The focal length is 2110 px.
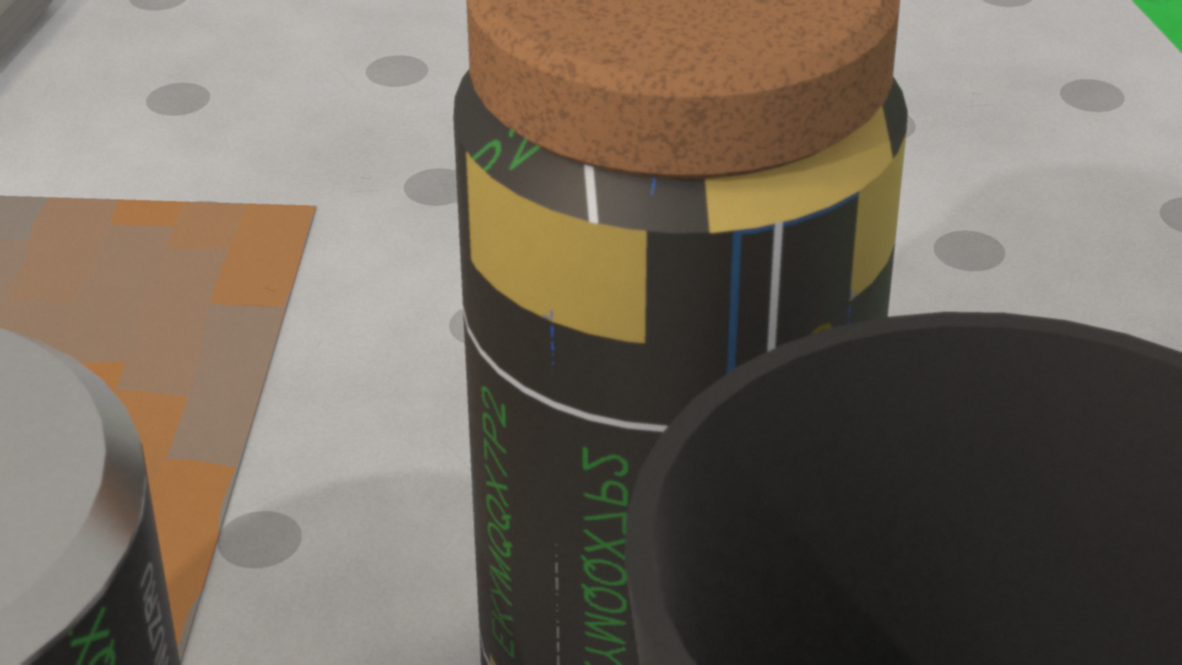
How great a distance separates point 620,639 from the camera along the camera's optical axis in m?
0.307

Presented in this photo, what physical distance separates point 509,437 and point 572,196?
4.6 cm

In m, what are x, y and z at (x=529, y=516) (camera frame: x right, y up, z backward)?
(-0.009, -0.026, -0.302)

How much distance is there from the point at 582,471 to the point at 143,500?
0.069 metres

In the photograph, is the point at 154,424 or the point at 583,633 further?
the point at 154,424

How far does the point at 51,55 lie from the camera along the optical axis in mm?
536

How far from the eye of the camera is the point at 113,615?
23.4 cm

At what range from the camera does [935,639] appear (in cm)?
28.1

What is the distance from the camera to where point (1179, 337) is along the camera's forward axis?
1.445 ft

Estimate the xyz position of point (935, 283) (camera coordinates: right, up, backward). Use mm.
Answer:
(74, 11, -456)

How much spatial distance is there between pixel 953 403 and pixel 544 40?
0.222 feet

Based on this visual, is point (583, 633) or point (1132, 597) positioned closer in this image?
point (1132, 597)

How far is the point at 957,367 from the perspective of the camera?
0.259m

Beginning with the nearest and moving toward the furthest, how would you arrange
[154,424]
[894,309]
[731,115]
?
[731,115]
[154,424]
[894,309]

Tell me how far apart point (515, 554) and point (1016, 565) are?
7.6 cm

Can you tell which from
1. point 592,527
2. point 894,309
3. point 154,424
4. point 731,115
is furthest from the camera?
point 894,309

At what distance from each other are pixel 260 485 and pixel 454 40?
0.571 feet

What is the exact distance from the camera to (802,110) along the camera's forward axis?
0.258m

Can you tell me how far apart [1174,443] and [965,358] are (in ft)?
0.088

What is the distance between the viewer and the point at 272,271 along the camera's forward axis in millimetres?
459

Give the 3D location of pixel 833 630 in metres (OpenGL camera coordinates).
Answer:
(0.032, -0.039, -0.277)

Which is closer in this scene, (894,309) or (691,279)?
(691,279)

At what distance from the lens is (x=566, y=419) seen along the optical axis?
286 mm
